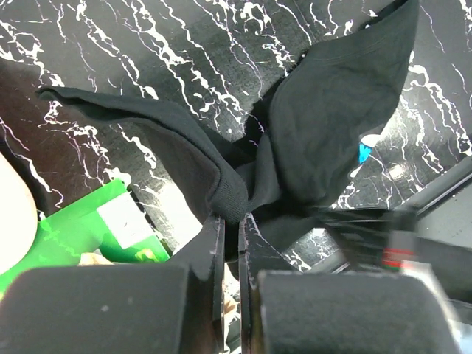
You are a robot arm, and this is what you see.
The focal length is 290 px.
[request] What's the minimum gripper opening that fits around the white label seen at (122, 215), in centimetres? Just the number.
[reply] 5.2
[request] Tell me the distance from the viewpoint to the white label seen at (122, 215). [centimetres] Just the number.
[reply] 40.9
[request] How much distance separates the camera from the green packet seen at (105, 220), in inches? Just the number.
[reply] 16.1
